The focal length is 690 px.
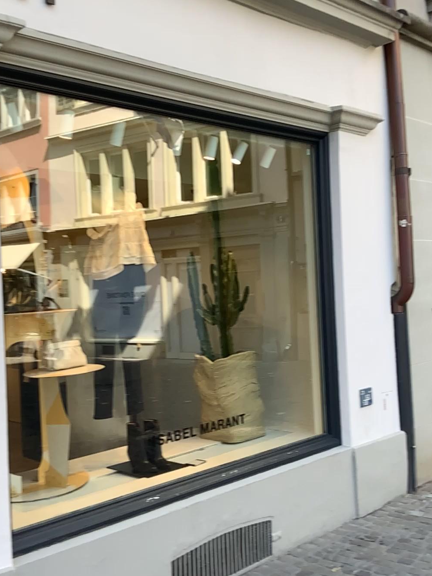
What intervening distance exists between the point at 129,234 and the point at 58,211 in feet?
1.93

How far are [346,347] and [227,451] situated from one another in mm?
1026

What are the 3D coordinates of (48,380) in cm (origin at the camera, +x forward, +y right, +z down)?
(373, -90, 50)

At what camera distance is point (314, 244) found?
460cm

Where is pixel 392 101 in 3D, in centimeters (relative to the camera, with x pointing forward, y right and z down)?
(483, 124, -131)

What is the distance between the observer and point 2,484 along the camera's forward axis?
9.12 ft

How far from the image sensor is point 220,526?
3.64 meters

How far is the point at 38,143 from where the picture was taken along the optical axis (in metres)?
4.16

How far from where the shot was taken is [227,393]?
4.73 metres

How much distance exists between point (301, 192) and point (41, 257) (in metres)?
1.87

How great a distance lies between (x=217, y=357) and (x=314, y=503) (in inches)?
45.4

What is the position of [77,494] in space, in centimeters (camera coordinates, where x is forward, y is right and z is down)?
(333, -66, 99)

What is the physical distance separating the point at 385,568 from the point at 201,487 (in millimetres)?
1072

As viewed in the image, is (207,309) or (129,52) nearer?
(129,52)

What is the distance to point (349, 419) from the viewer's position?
4.50 metres

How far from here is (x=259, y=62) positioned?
396 centimetres

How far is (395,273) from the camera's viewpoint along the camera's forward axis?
489 centimetres

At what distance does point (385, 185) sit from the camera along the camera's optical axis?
484 cm

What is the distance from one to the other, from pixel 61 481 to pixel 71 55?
216 centimetres
